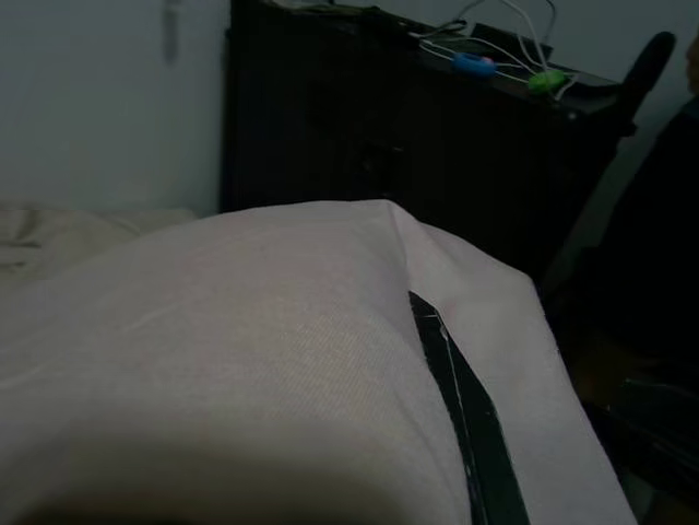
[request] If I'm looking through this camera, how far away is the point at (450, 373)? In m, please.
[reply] Close to 0.067 meters.
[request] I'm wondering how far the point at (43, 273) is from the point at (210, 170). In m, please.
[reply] Roughly 0.430 meters.
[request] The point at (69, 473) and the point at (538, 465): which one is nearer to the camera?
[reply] That's the point at (69, 473).
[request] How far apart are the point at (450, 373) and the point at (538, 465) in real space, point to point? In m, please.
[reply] My estimate is 0.033 meters.
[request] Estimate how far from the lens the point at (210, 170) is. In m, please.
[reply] Somewhere near 0.998 meters.
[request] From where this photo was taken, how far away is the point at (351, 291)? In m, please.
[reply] It's about 0.066 meters away.
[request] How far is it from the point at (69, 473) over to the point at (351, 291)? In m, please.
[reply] Estimated: 0.046 meters.
